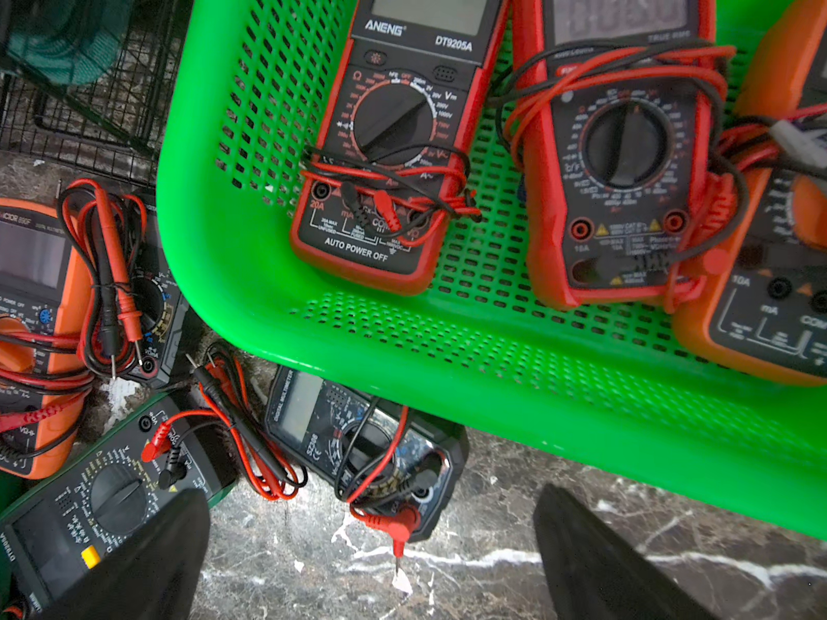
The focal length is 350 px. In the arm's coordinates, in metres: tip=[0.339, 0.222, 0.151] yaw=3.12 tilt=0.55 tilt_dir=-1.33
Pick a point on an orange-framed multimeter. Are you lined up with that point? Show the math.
Orange-framed multimeter: pixel (23, 332)
Spot straight below the gripper: (397, 429)
Error right in the picture ~ -0.240 m
Error up in the picture ~ 0.044 m
Picture right, in the arm's axes = (cos(yaw), sin(yaw)) = (cos(3.12), sin(3.12)) = (-1.000, 0.022)
Picture up, in the arm's axes = (-sin(yaw), cos(yaw)) = (-0.022, -1.000)
Move = error right * picture right + error up * picture up = -0.240 * (-1.000, 0.022) + 0.044 * (-0.022, -1.000) = (0.239, -0.049) m
Target = tip + move = (0.339, 0.222) + (0.239, -0.049) = (0.578, 0.173) m
Distance to move = sqrt(0.239**2 + (-0.049)**2) = 0.244 m
Lined up (within 0.02 m)? 0.244 >= 0.02, so no
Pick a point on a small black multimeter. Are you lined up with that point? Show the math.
Small black multimeter: pixel (362, 451)
Spot straight below the gripper: (397, 429)
Error right in the picture ~ -0.021 m
Error up in the picture ~ -0.016 m
Picture right, in the arm's axes = (cos(yaw), sin(yaw)) = (cos(3.12), sin(3.12)) = (-1.000, 0.022)
Picture up, in the arm's axes = (-sin(yaw), cos(yaw)) = (-0.022, -1.000)
Move = error right * picture right + error up * picture up = -0.021 * (-1.000, 0.022) + (-0.016) * (-0.022, -1.000) = (0.021, 0.016) m
Target = tip + move = (0.339, 0.222) + (0.021, 0.016) = (0.360, 0.238) m
Distance to move = sqrt(0.021**2 + 0.016**2) = 0.026 m
Lined up (within 0.02 m)? 0.026 >= 0.02, so no
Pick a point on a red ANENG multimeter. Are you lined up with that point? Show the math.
Red ANENG multimeter: pixel (394, 135)
Spot straight below the gripper: (397, 429)
Error right in the picture ~ -0.002 m
Error up in the picture ~ 0.148 m
Picture right, in the arm's axes = (cos(yaw), sin(yaw)) = (cos(3.12), sin(3.12)) = (-1.000, 0.022)
Picture up, in the arm's axes = (-sin(yaw), cos(yaw)) = (-0.022, -1.000)
Move = error right * picture right + error up * picture up = -0.002 * (-1.000, 0.022) + 0.148 * (-0.022, -1.000) = (-0.001, -0.148) m
Target = tip + move = (0.339, 0.222) + (-0.001, -0.148) = (0.338, 0.074) m
Distance to move = sqrt((-0.001)**2 + (-0.148)**2) = 0.148 m
Lined up (within 0.02 m)? 0.148 >= 0.02, so no
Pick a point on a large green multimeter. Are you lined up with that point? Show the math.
Large green multimeter: pixel (108, 499)
Spot straight below the gripper: (397, 429)
Error right in the picture ~ -0.195 m
Error up in the picture ~ -0.059 m
Picture right, in the arm's axes = (cos(yaw), sin(yaw)) = (cos(3.12), sin(3.12)) = (-1.000, 0.022)
Picture up, in the arm's axes = (-sin(yaw), cos(yaw)) = (-0.022, -1.000)
Move = error right * picture right + error up * picture up = -0.195 * (-1.000, 0.022) + (-0.059) * (-0.022, -1.000) = (0.196, 0.055) m
Target = tip + move = (0.339, 0.222) + (0.196, 0.055) = (0.535, 0.277) m
Distance to move = sqrt(0.196**2 + 0.055**2) = 0.204 m
Lined up (within 0.02 m)? 0.204 >= 0.02, so no
